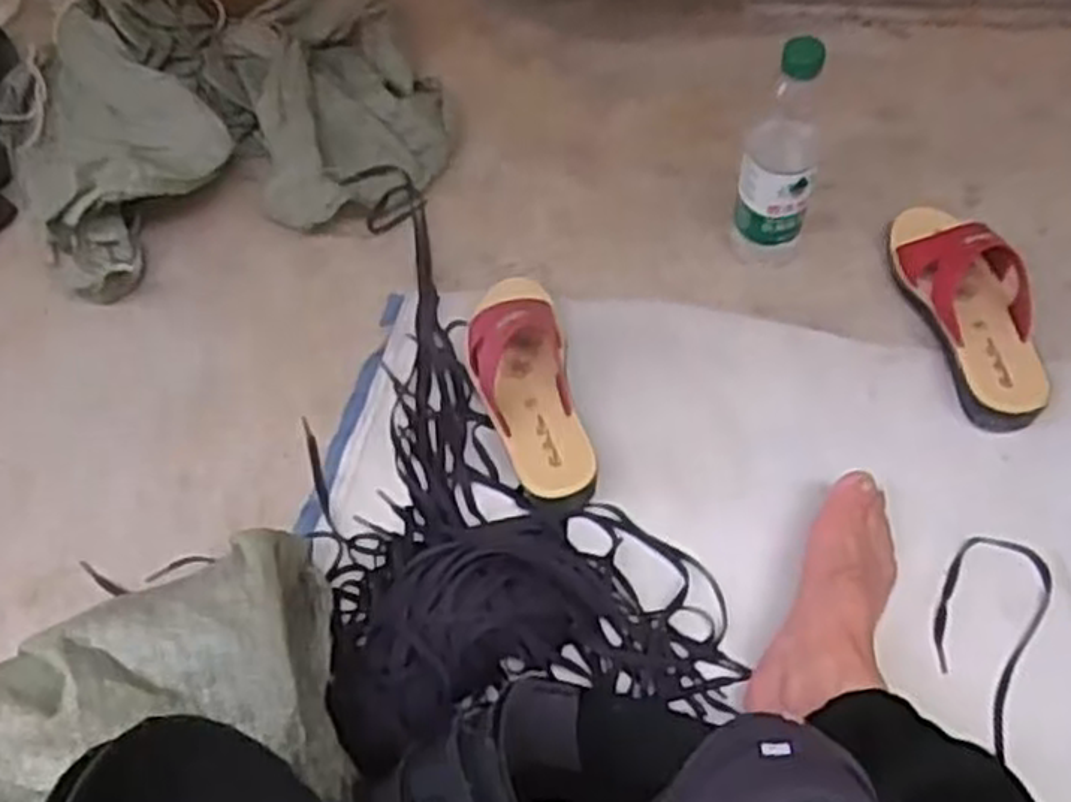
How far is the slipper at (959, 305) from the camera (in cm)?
90.5
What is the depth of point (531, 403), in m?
0.837
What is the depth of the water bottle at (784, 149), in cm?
89.3
